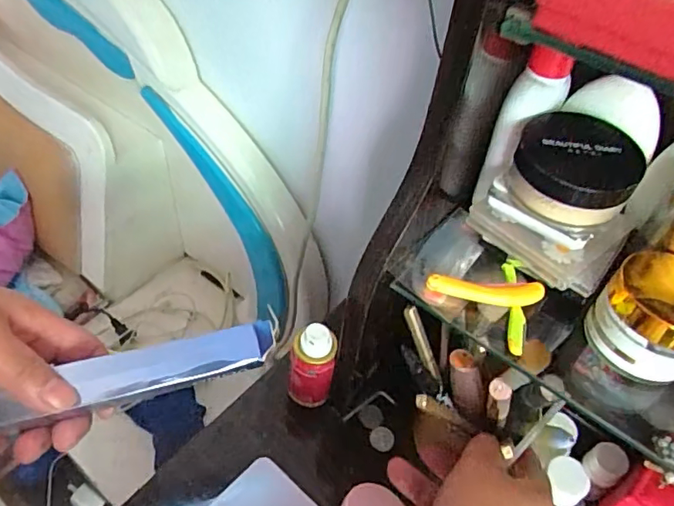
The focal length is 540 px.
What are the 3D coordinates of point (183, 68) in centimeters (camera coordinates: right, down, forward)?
(-18.6, -22.4, 65.9)

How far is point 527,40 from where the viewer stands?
252 millimetres

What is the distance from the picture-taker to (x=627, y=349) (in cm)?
27.8

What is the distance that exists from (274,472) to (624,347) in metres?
0.241

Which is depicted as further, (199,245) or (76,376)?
(199,245)

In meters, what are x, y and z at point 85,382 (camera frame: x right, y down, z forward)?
(-0.134, 0.069, 0.289)

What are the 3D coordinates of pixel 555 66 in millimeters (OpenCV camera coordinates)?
(119, -101, 296)

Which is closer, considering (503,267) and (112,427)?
(503,267)

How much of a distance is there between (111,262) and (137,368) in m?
0.642

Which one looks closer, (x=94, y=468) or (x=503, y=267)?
(x=503, y=267)

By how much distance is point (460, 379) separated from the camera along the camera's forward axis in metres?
0.333

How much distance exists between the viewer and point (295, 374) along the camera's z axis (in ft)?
1.315

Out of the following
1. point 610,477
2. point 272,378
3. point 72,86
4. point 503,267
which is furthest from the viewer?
point 72,86

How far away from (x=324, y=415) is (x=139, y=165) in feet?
1.854

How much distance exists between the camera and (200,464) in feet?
1.290

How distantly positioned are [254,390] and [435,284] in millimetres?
195

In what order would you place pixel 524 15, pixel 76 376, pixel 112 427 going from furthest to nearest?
pixel 112 427, pixel 76 376, pixel 524 15

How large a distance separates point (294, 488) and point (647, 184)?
297 mm

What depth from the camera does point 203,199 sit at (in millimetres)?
861

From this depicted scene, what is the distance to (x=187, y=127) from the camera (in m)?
0.666

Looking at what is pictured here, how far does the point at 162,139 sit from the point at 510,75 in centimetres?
61.4

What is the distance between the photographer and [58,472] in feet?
2.628

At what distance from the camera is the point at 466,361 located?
1.071 feet
